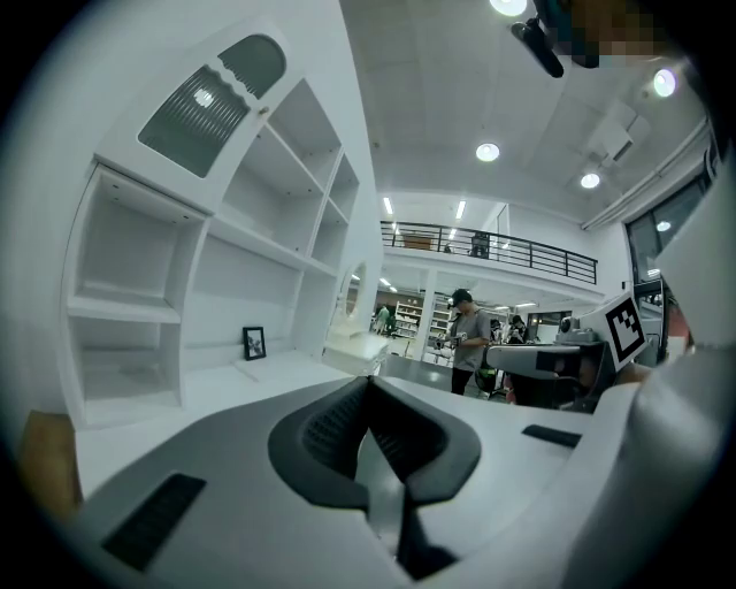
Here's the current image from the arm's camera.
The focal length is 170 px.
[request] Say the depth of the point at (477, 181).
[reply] 435.0 centimetres.
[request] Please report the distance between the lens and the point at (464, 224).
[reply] 560.8 centimetres.
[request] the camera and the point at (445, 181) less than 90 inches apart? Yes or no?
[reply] No.
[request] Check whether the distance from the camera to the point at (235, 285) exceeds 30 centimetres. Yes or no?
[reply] Yes.
